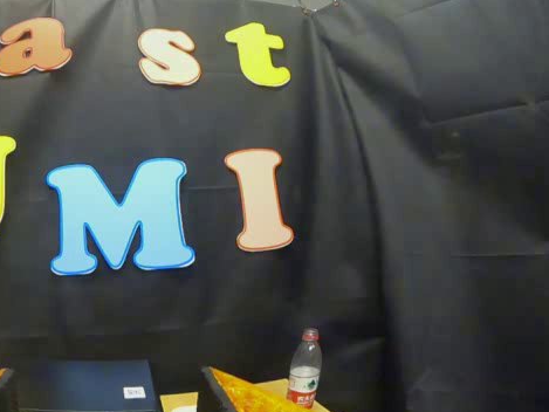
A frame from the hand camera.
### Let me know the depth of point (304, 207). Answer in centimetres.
roughly 109.7 centimetres

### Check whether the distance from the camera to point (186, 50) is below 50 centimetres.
no

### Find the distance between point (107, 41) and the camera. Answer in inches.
roughly 36.6 inches

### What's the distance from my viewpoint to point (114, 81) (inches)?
roughly 35.9 inches

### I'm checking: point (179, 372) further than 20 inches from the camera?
yes

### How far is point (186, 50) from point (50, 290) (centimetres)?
roughly 87.3 centimetres

